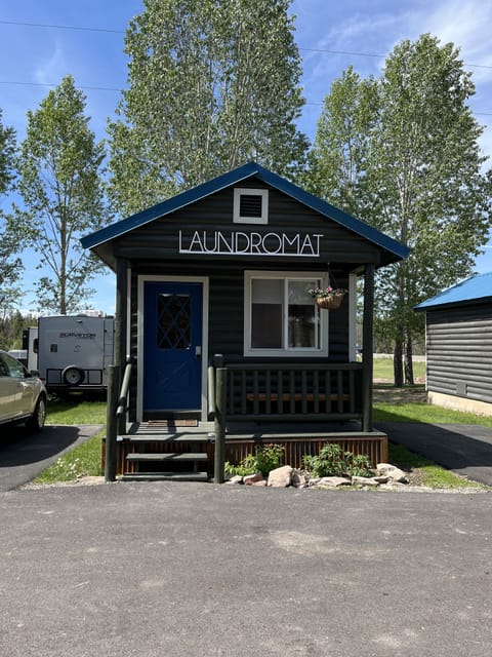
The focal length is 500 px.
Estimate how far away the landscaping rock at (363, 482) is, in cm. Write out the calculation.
Edge pixels: (351, 481), (380, 483)
Actual span ≈ 38.6 cm
Span in the image = √((380 - 351)² + (483 - 481)²) = 29 px
Distance = focal length × actual span / span in the image = 500 × 38.6 / 29 = 665.5 cm
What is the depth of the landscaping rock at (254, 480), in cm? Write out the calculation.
Edge pixels: (242, 482), (262, 476)
Actual span ≈ 26.9 cm
Span in the image = √((262 - 242)² + (482 - 476)²) = 21 px
Distance = focal length × actual span / span in the image = 500 × 26.9 / 21 = 640.5 cm
